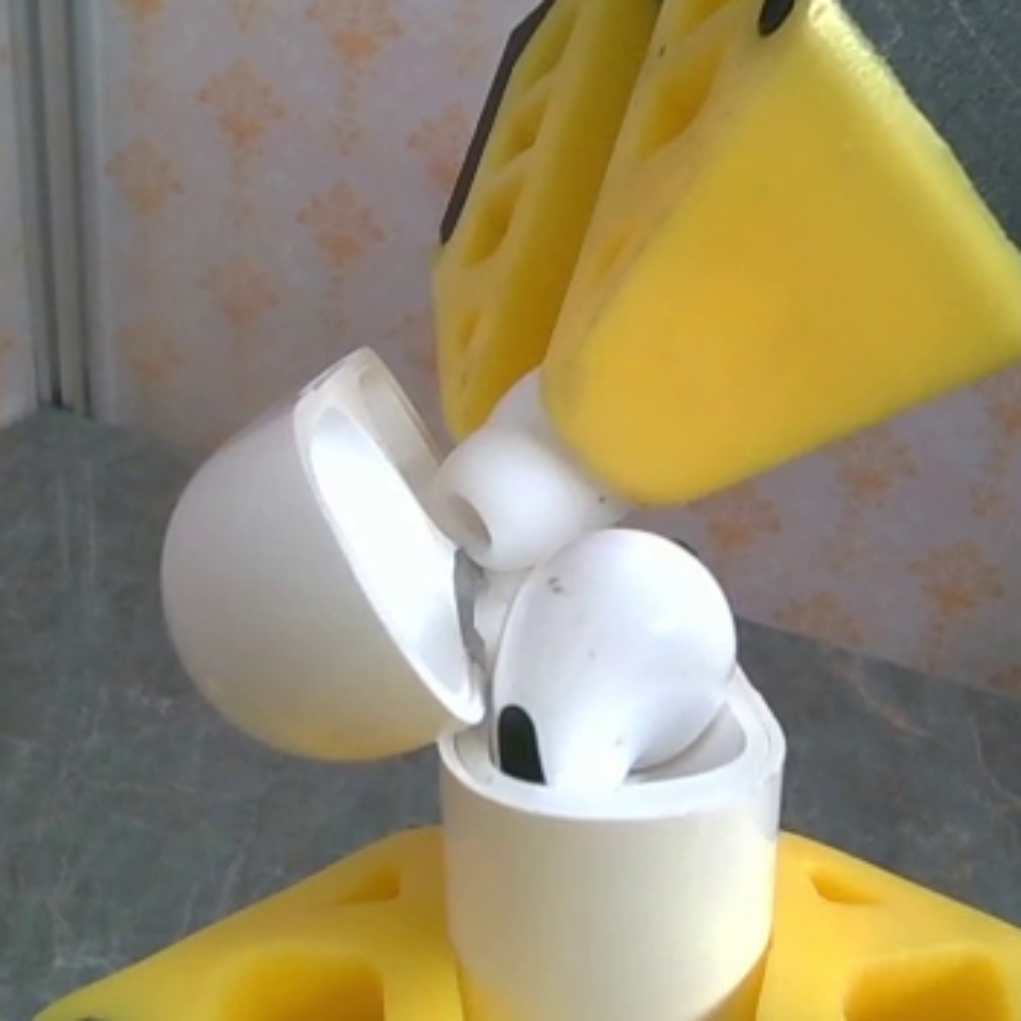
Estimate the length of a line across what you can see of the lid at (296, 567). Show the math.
Physical span ≈ 2.0 cm
Opposite edges: (164, 593), (450, 538)
Span in pixels = √((450 − 164)² + (593 − 538)²) = 291 px
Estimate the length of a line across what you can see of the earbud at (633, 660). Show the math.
Physical span ≈ 1.6 cm
Opposite edges: (498, 660), (734, 660)
Span in pixels = 734 − 498 = 236 px
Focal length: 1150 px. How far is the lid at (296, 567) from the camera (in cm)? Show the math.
Distance = focal length × physical span / span in pixels = 1150 × 2.0 / 291 = 7.9 cm
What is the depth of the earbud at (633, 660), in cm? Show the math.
Distance = focal length × physical span / span in pixels = 1150 × 1.6 / 236 = 7.8 cm
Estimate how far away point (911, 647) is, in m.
0.728
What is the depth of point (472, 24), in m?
0.642
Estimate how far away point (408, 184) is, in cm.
69.4
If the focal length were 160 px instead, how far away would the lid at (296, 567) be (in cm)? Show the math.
Distance = focal length × physical span / span in pixels = 160 × 2.0 / 291 = 1.1 cm
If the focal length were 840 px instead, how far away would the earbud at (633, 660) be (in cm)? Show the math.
Distance = focal length × physical span / span in pixels = 840 × 1.6 / 236 = 5.7 cm
